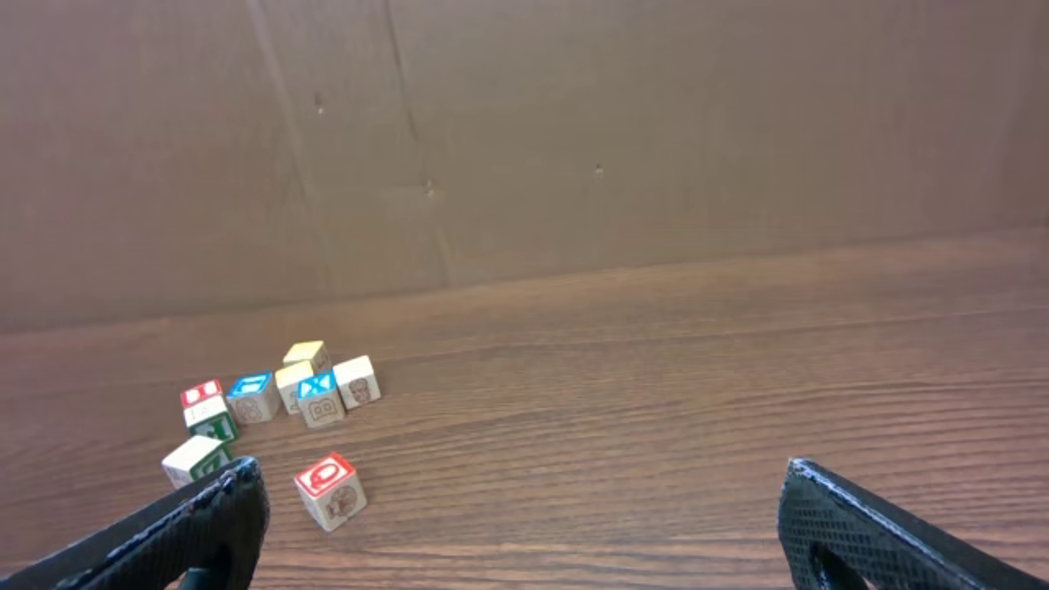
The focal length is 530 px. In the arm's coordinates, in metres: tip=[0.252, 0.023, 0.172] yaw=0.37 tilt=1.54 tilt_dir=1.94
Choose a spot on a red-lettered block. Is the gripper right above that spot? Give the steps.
Red-lettered block: at (330, 482)
Where the gripper would land: below the picture
Gap right in the picture ≈ -0.146 m
Gap up in the picture ≈ 0.175 m
Picture right, in the arm's axes = (cos(yaw), sin(yaw)) = (cos(0.37), sin(0.37)) = (0.932, 0.362)
Picture up, in the arm's axes = (-sin(yaw), cos(yaw)) = (-0.362, 0.932)
Move = gap right × picture right + gap up × picture up = -0.146 × (0.932, 0.362) + 0.175 × (-0.362, 0.932) = (-0.199, 0.110) m
Goal = tip + move = (0.252, 0.023) + (-0.199, 0.110) = (0.053, 0.133) m
Distance to move = √((-0.199)² + 0.110²) = 0.227 m
Lined up (within 0.02 m)? 0.227 ≥ 0.02, so no
